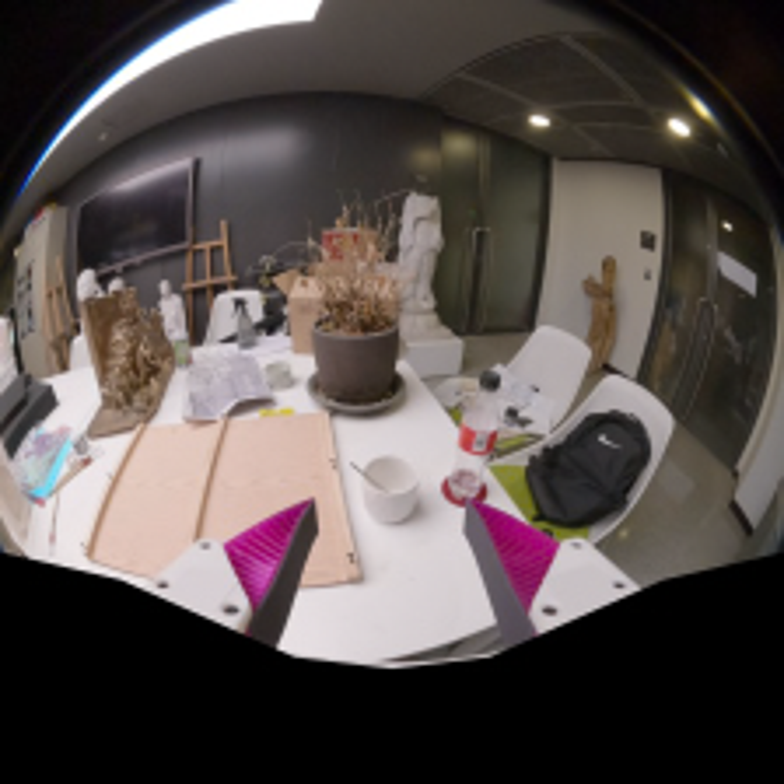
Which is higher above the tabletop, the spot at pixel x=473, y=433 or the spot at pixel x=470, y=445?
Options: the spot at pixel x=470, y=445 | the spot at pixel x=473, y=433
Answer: the spot at pixel x=473, y=433
